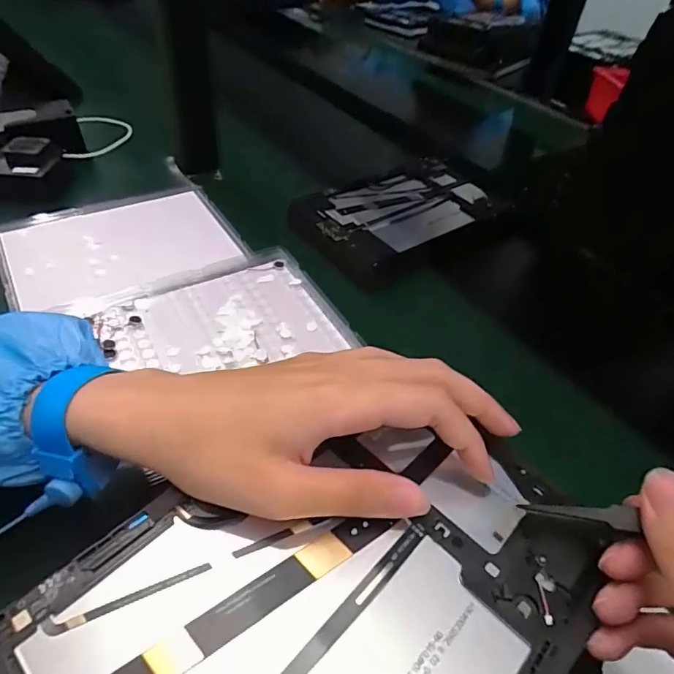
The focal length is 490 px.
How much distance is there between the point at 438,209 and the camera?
22.69 inches

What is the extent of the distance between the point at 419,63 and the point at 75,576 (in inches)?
44.73

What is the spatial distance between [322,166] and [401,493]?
891mm

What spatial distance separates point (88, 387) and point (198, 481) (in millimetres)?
74

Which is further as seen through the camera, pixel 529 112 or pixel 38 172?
pixel 529 112

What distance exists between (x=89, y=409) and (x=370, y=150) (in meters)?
0.867

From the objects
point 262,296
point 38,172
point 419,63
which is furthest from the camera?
point 419,63

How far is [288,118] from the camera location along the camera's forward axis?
92.7 centimetres

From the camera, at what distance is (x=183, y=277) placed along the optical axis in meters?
0.430

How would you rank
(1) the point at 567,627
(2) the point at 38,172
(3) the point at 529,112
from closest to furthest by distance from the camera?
(1) the point at 567,627
(2) the point at 38,172
(3) the point at 529,112

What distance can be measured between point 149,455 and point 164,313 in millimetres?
227

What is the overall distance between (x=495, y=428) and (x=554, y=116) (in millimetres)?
882

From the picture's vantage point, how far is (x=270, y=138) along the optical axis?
3.088 feet

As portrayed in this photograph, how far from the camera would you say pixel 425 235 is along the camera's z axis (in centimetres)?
53.4

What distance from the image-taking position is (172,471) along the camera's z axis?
7.88 inches

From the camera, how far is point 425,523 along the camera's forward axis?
21.0 cm

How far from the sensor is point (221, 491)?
197 millimetres

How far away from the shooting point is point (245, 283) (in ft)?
1.432

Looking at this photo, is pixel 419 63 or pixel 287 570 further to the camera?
pixel 419 63

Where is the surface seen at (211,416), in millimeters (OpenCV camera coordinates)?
(-52, 33, 202)

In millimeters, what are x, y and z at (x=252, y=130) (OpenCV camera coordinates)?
(-161, -395, 927)

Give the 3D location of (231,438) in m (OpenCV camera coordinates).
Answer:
(-0.043, 0.041, 0.196)
